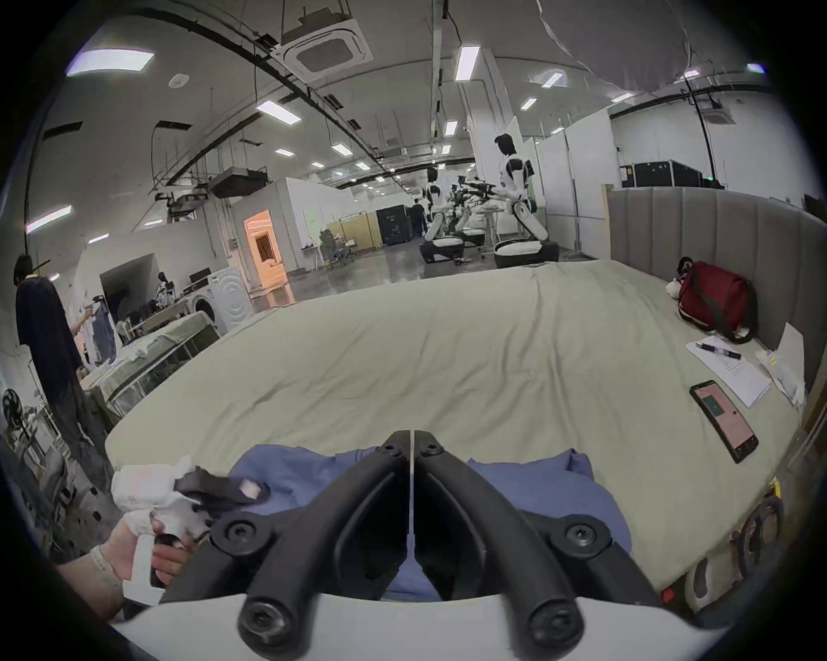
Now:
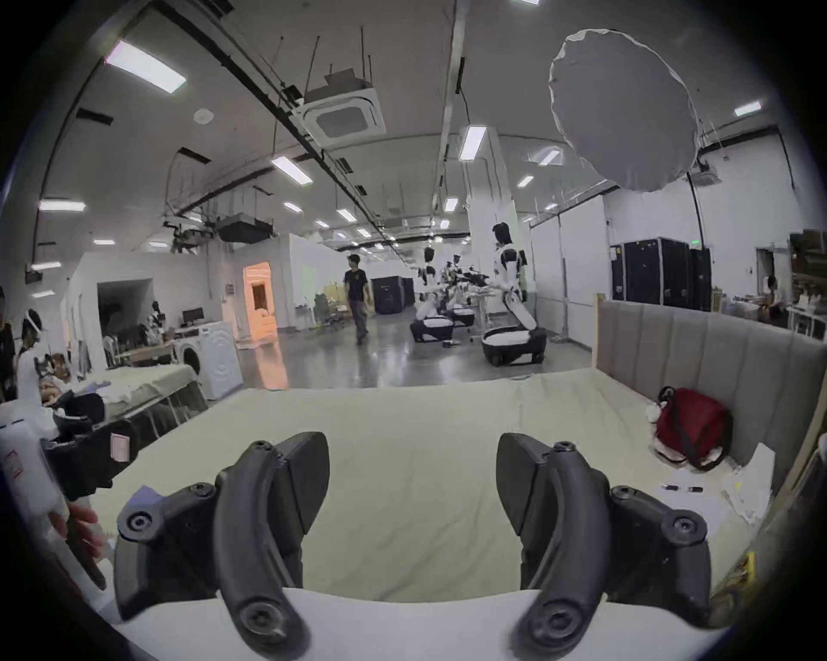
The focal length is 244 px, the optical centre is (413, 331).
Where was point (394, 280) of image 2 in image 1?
[399, 210]
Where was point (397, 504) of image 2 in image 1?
[414, 361]
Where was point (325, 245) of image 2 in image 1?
[324, 185]
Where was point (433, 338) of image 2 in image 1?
[444, 257]
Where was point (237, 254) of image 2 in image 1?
[235, 209]
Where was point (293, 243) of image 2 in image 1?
[292, 186]
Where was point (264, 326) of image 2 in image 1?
[273, 275]
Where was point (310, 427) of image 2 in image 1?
[326, 323]
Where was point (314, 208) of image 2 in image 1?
[307, 150]
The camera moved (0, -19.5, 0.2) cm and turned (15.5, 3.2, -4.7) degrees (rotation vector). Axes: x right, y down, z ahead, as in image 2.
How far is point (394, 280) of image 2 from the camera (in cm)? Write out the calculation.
Same point in image 1: (399, 210)
Lens distortion: too large to triangulate
Estimated depth ≈ 783.5 cm
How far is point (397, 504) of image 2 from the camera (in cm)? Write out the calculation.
Same point in image 1: (414, 361)
Lens distortion: too large to triangulate
Estimated depth ≈ 45.6 cm
